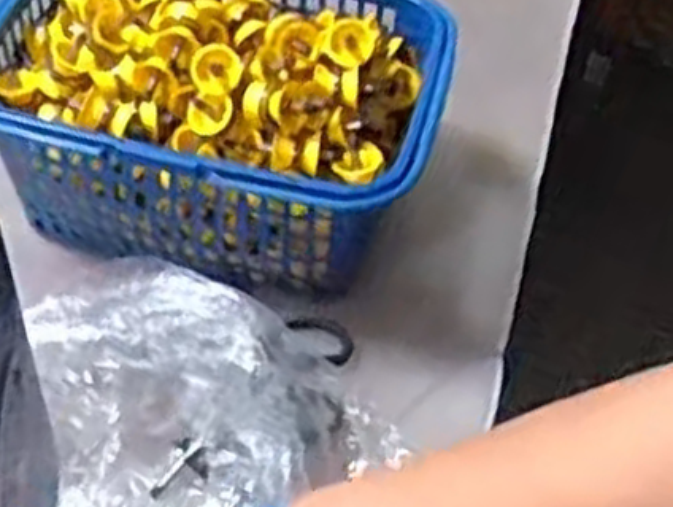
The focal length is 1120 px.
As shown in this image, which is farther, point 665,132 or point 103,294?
point 665,132

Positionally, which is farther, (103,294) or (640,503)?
(103,294)

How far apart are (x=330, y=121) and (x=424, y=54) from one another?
0.092m

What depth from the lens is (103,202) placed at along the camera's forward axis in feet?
1.905

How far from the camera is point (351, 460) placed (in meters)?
0.506

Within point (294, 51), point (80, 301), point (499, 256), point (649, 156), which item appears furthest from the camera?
point (649, 156)

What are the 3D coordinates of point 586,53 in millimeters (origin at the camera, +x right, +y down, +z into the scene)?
(352, -282, 1570)

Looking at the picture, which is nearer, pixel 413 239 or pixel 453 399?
pixel 453 399

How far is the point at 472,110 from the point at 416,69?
3.67 inches

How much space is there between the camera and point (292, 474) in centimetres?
48.9

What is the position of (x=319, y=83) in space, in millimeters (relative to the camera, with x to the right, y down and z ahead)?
(-9, -89, 583)

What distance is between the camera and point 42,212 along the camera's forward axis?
2.012 feet

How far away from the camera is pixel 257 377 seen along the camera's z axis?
0.500 m

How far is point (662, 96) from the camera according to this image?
161.1cm

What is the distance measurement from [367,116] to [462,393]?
161 mm

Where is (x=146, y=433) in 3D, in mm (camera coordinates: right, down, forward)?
(-93, 88, 548)

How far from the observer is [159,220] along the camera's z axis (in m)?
0.579

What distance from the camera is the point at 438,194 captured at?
2.306 feet

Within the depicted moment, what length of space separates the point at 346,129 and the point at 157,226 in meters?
0.111

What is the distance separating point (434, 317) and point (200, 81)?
0.637 ft

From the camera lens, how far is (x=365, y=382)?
0.597m

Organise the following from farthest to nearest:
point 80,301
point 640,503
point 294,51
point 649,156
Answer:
point 649,156
point 294,51
point 80,301
point 640,503

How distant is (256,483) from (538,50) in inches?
18.07
